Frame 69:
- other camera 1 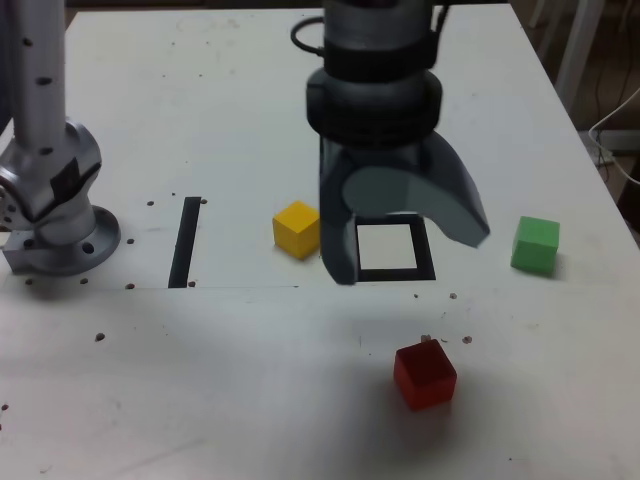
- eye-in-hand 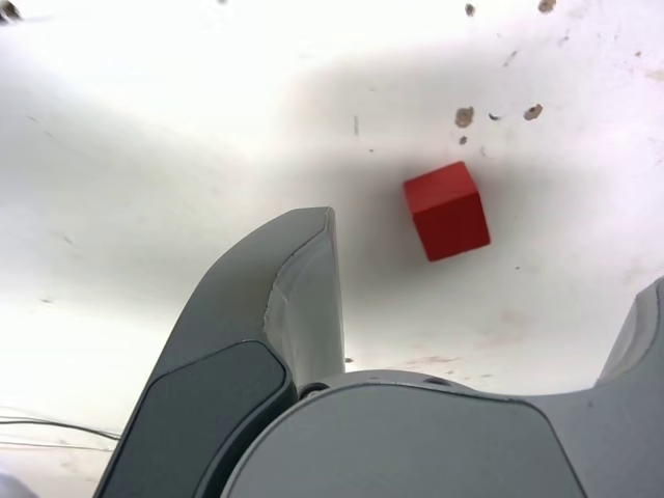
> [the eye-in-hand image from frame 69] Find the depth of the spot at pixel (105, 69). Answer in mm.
225 millimetres
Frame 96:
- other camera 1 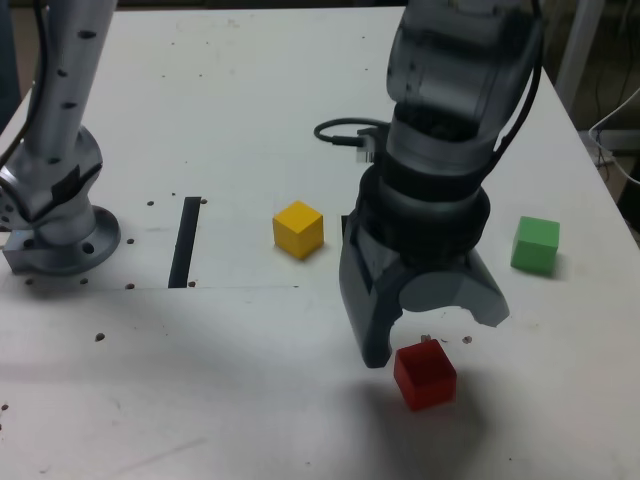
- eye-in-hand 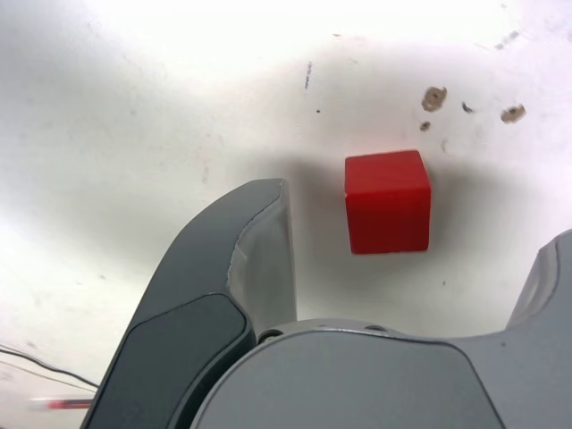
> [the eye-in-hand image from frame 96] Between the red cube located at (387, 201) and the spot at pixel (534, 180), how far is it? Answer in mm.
93 millimetres
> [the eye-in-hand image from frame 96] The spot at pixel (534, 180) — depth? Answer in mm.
190 millimetres
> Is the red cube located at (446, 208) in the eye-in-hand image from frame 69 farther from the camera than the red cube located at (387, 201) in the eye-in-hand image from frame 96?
yes
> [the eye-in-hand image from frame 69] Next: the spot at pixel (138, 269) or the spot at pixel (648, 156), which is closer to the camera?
the spot at pixel (648, 156)
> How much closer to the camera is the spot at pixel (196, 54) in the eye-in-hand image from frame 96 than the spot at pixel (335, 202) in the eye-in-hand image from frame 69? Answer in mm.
97 millimetres
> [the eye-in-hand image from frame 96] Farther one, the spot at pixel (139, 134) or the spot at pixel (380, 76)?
the spot at pixel (139, 134)
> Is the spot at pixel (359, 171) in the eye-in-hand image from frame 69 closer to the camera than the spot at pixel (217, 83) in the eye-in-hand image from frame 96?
no
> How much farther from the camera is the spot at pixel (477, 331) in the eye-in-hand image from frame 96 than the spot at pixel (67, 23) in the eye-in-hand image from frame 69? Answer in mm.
53 millimetres
